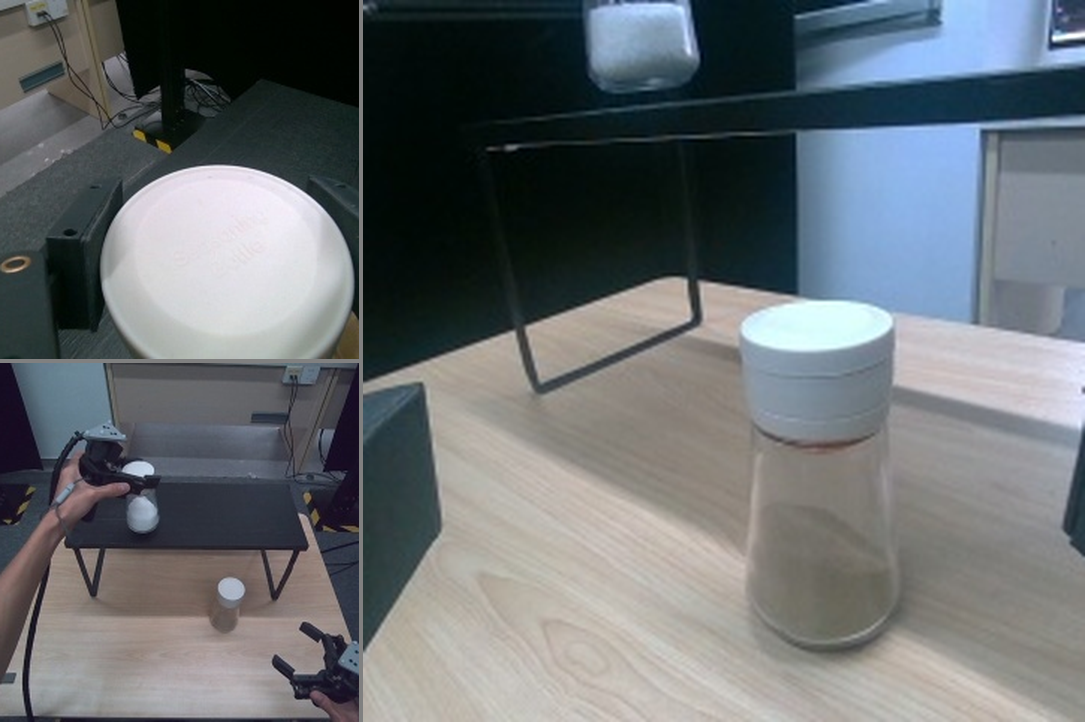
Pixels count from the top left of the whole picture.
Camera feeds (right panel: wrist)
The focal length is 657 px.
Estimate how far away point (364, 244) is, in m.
1.326
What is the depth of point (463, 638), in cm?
34.8
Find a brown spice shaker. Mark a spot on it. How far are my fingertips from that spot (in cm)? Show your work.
Where the fingertips would meet: pixel (745, 399), depth ≈ 11.2 cm
Brown spice shaker: pixel (815, 470), depth ≈ 28.9 cm
Ahead = object depth - fingertip depth = 28.9 - 11.2 = 17.7 cm
Right of the fingertips ≈ 4.5 cm
Down from the fingertips ≈ 4.2 cm
Distance = √(ahead² + right² + down²) = √(17.7² + 4.5² + 4.2²) = 18.7 cm
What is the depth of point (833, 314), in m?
0.301
